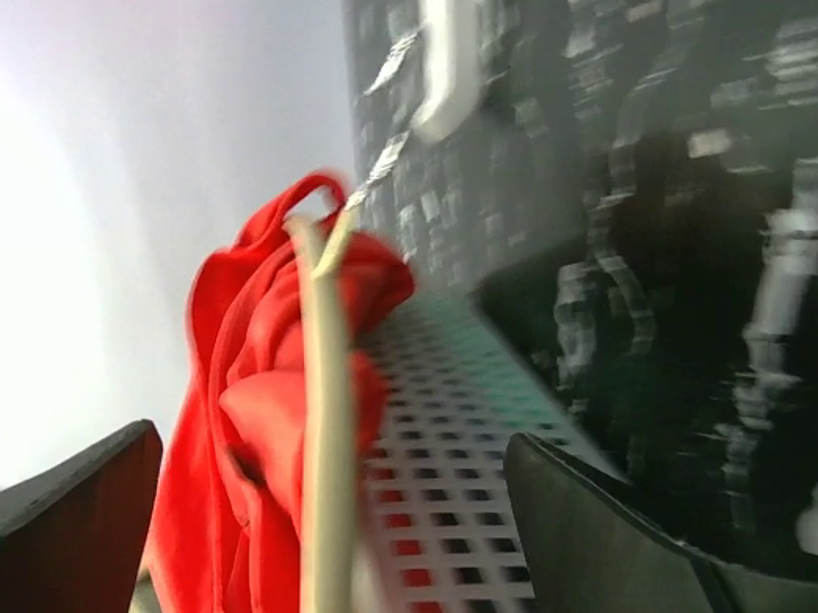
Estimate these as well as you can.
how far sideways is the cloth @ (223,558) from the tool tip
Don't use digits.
five centimetres left

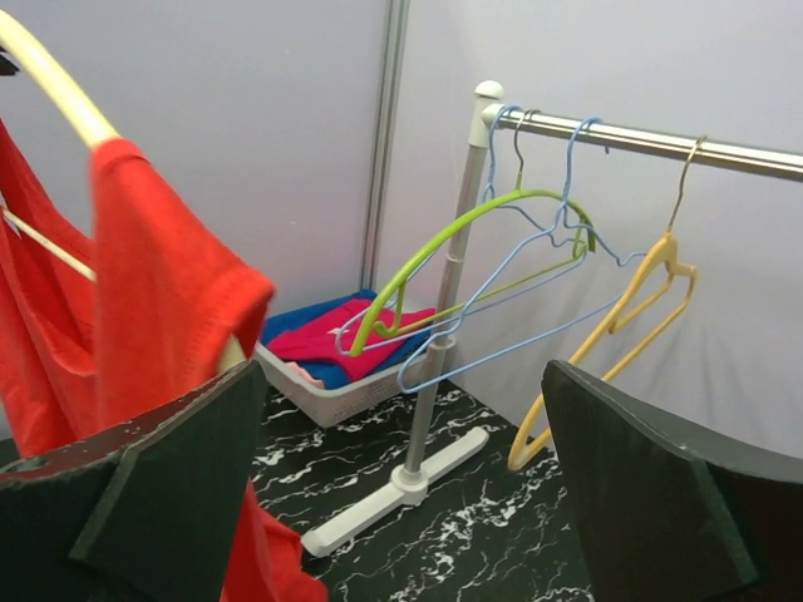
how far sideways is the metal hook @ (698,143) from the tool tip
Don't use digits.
twenty-three centimetres right

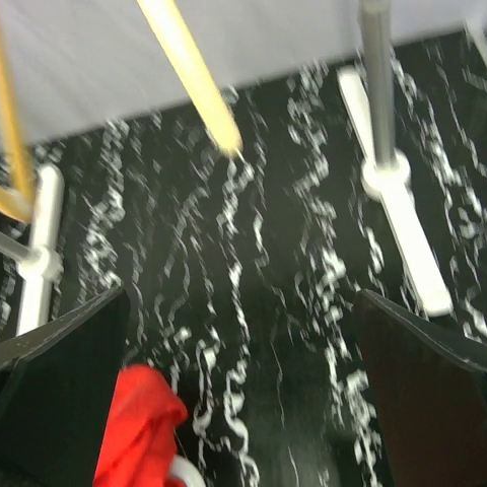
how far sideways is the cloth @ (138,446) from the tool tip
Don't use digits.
nine centimetres left

